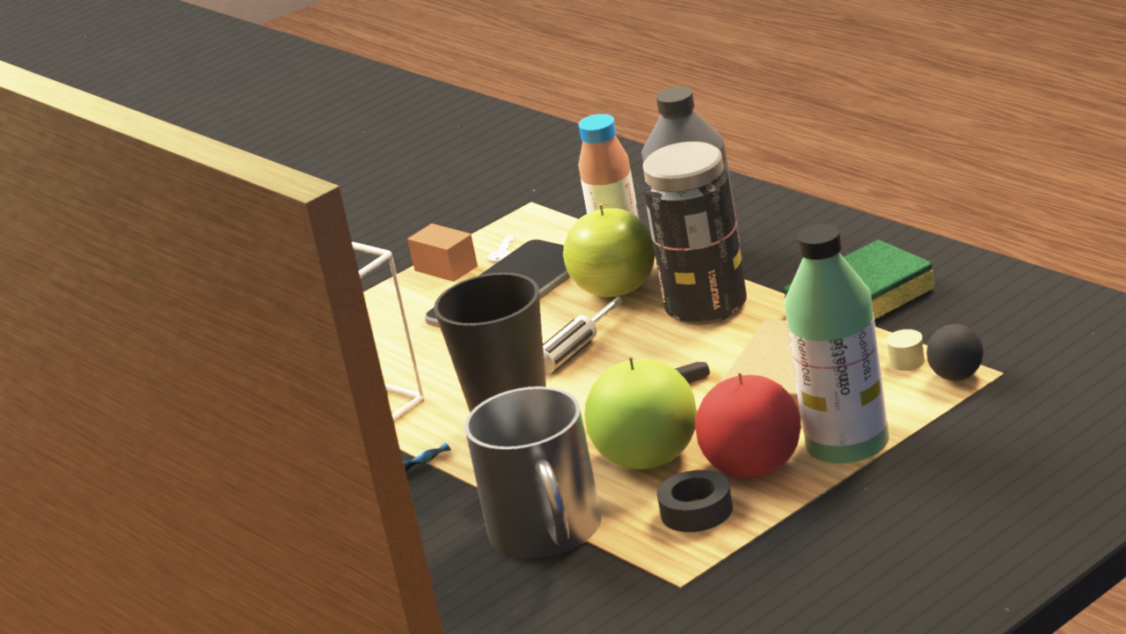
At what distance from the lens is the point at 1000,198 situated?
3.71 meters

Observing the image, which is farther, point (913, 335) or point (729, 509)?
point (913, 335)

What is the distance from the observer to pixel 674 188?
2.11 metres

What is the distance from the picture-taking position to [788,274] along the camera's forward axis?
2.22m

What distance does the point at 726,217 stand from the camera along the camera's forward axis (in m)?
2.13

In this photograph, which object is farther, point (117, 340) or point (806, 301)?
point (806, 301)

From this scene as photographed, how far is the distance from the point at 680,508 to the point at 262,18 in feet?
9.94

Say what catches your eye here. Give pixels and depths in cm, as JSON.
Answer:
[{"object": "key", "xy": [501, 250], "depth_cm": 234.4}, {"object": "ball", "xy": [954, 352], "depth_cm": 199.9}]

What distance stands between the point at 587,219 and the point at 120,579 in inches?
27.29

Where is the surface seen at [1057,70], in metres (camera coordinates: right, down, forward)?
(0.750, -0.374, 4.046)

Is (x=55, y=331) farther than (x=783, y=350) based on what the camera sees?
No

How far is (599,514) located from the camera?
193.6cm

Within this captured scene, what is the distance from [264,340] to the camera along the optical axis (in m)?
1.35

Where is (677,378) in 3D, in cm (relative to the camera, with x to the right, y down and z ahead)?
(8.5, 4.5, 197.0)

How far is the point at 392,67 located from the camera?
2.77 metres

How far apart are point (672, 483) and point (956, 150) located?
6.656ft

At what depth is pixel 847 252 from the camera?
2241mm

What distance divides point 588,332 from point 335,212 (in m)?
0.91
